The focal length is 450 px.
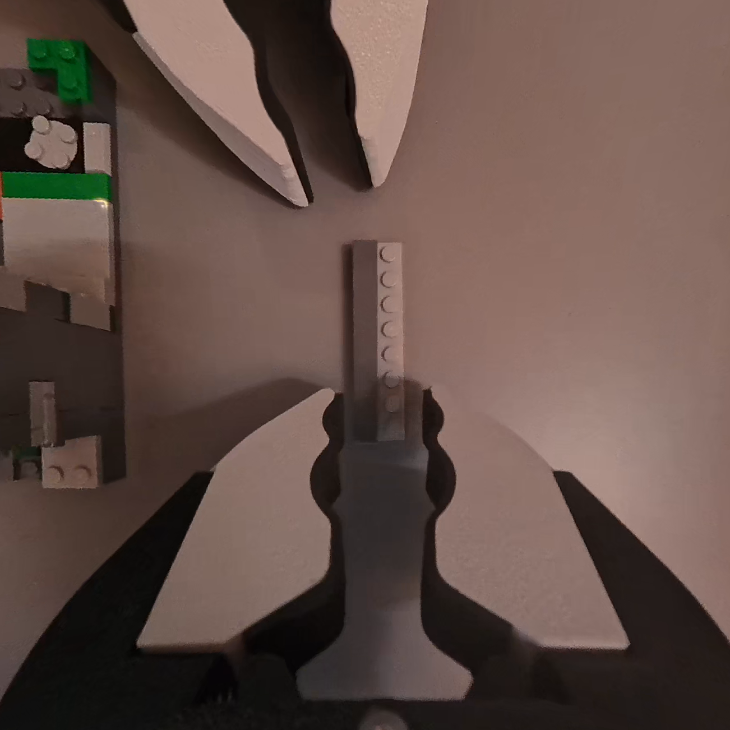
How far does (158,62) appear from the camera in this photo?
0.396 ft

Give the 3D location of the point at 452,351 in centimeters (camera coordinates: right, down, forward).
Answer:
(3.0, -0.3, 15.3)

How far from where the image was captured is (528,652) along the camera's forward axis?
0.186 ft

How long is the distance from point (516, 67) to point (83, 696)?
0.192 m

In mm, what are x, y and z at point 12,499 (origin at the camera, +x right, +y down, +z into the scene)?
(-119, 47, 153)

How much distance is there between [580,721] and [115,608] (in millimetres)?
65

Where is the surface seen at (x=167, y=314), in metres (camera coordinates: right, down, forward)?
(-0.064, -0.015, 0.156)

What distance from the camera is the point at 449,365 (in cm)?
15.3

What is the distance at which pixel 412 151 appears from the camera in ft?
0.517

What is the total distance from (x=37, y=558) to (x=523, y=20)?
24.0cm

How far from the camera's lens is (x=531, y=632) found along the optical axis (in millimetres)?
58

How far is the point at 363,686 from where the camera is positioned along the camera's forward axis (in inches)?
5.75

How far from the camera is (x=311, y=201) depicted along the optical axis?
0.153 m

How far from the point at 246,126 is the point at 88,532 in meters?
0.137

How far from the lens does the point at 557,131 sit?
157mm

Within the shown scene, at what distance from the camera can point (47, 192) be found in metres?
0.153

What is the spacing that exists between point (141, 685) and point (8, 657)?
14.8cm
